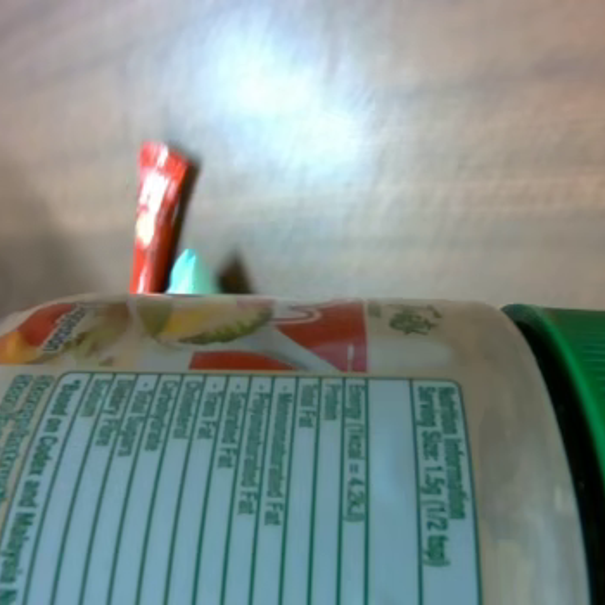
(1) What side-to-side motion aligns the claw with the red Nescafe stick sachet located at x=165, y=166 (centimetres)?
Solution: 10.6cm to the left to line up with the red Nescafe stick sachet located at x=165, y=166.
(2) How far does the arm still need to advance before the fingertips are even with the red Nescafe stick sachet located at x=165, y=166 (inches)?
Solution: That'd be 10.3in.
